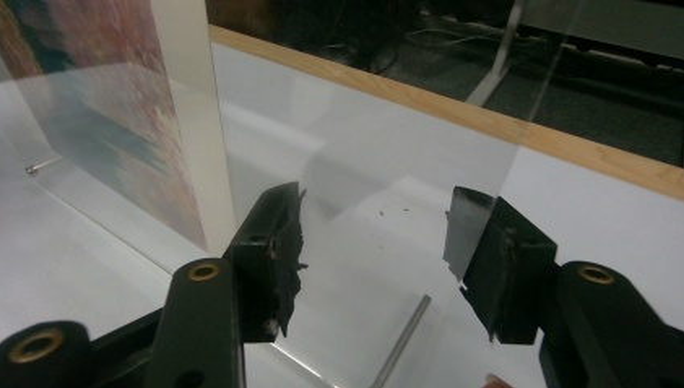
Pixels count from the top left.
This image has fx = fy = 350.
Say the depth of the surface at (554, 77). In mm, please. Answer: 1631 millimeters
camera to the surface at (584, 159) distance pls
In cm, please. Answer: 33.5 centimeters
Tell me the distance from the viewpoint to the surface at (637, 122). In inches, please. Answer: 55.2 inches
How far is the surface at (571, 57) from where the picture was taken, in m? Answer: 1.694 meters
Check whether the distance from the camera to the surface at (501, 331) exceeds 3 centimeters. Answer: yes
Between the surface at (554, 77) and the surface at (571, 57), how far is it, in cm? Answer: 17.7 centimeters
